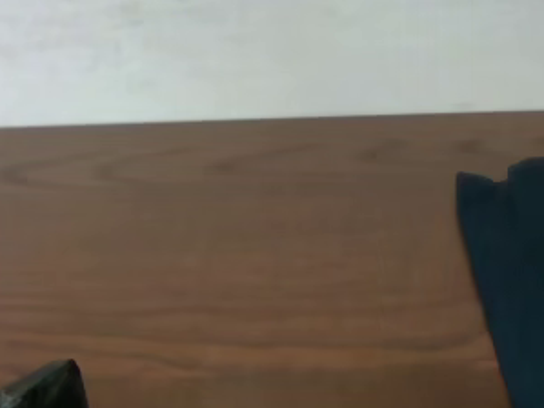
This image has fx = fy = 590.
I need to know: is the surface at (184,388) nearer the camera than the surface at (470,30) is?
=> Yes
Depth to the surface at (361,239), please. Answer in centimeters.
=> Depth: 41.8 cm.
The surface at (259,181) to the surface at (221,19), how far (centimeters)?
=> It comes to 17.6 cm.
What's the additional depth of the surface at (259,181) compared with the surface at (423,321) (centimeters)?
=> Depth difference is 16.8 cm.
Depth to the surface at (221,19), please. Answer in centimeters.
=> Around 57.8 cm.
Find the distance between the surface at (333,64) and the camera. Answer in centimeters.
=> About 58.4 cm from the camera.
